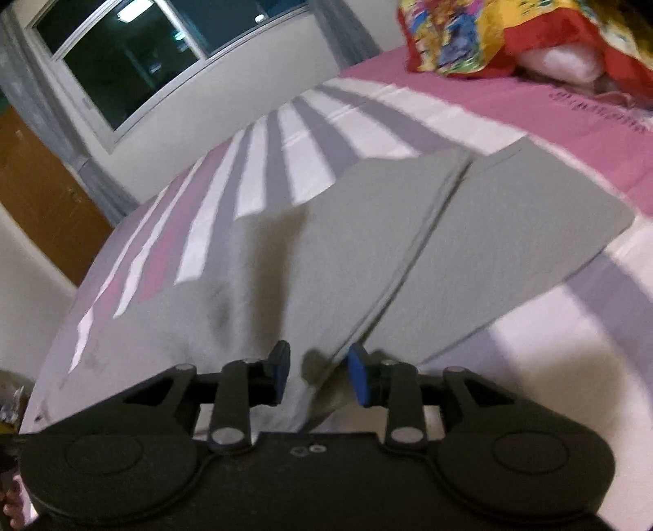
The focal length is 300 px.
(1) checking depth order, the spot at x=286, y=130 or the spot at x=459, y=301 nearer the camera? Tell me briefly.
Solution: That would be the spot at x=459, y=301.
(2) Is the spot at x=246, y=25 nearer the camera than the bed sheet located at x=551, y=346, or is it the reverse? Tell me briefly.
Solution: The bed sheet located at x=551, y=346 sits closer.
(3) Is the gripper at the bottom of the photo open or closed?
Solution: It is open.
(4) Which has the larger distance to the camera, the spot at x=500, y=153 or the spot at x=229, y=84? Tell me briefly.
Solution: I think the spot at x=229, y=84.
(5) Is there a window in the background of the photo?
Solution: Yes, a window is visible in the background.
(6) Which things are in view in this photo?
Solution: The photo shows a black gripper, a grey cloth, a bed with a striped cover, a colourful bundle of fabric, a window, curtains and a brown wooden surface.
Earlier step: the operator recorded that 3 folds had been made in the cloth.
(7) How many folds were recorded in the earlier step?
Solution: 3 folds.
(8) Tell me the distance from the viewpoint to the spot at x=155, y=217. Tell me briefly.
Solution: Estimated at 86.5cm.
